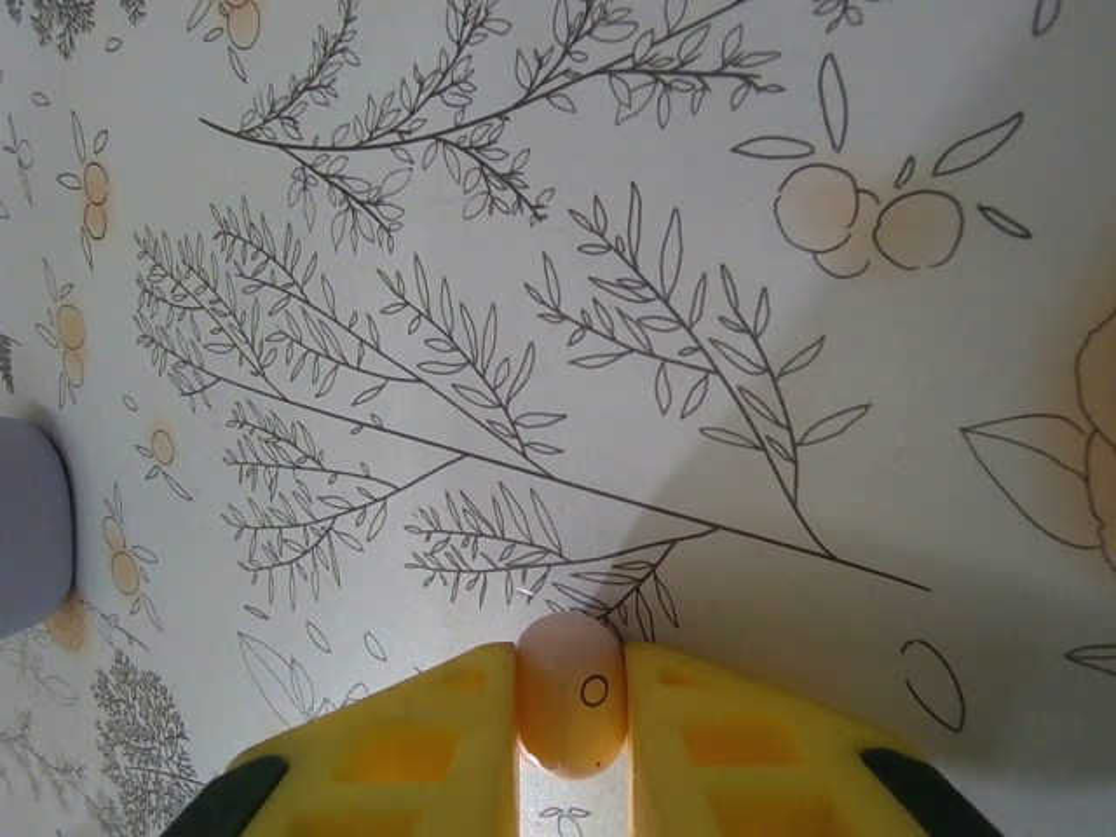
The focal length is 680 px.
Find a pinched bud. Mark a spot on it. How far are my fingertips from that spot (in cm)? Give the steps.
Where the fingertips would meet: at (571, 677), depth ~ 9.3 cm
Pinched bud: at (571, 689), depth ~ 8.5 cm
Forward = object depth - fingertip depth = 8.5 - 9.3 = -0.8 cm
Right of the fingertips ~ 0.0 cm
Down from the fingertips ~ -0.1 cm
Total distance = sqrt(forward**2 + right**2 + down**2) = sqrt((-0.8)**2 + 0.0**2 + (-0.1)**2) = 0.8 cm
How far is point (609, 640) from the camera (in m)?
0.089
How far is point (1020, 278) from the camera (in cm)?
6.6
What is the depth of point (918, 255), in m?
0.070
